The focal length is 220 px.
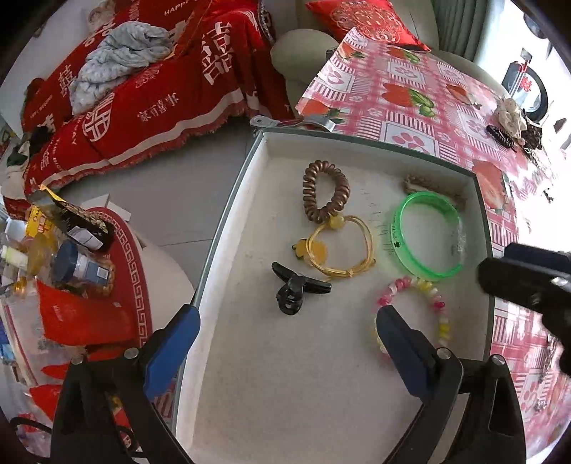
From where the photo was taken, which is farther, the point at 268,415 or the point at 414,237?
the point at 414,237

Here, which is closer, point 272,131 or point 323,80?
point 272,131

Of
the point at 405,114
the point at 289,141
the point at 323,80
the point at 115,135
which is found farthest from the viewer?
the point at 115,135

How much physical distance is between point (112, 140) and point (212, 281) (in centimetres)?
117.5

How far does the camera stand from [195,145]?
0.976 meters

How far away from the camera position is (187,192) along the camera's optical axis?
2.910ft

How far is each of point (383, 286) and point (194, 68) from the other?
937mm

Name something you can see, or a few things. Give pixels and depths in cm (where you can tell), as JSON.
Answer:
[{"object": "yellow hair tie", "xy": [339, 250]}, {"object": "green bangle", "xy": [427, 234]}, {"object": "brown coil tie", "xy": [326, 191]}, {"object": "white tray", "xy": [228, 221], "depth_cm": 15.3}, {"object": "braided band", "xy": [418, 182]}, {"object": "red sofa", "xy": [143, 89], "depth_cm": 61.6}]

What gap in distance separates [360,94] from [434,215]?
0.680ft

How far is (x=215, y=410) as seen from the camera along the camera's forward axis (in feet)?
0.417

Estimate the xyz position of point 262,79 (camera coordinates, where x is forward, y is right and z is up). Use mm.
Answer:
(653, -97, 620)

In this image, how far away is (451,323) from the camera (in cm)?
13.1

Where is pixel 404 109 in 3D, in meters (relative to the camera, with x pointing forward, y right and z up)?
(0.228, 0.159, 0.183)

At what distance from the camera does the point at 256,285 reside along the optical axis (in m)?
0.160

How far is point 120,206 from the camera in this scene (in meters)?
0.913

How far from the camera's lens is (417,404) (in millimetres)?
113

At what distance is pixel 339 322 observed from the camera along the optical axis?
5.67 inches

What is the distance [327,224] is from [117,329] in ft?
1.388
